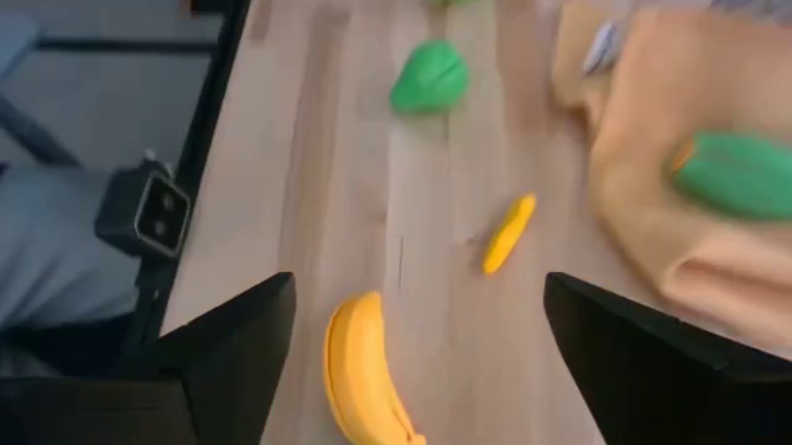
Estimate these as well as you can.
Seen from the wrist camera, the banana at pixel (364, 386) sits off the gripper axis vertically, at ten centimetres down.
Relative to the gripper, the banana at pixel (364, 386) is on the left.
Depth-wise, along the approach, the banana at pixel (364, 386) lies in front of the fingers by seven centimetres.
